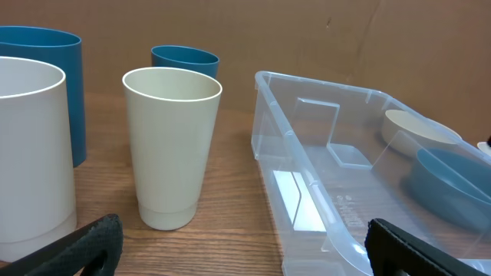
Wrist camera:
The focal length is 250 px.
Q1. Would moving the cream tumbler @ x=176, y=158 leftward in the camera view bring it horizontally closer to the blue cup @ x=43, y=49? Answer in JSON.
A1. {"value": "yes"}

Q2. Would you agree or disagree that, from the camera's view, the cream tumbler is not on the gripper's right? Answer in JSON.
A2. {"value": "agree"}

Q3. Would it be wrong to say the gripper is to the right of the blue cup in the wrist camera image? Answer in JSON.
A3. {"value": "no"}

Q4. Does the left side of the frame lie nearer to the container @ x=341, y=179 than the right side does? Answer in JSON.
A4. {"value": "no"}

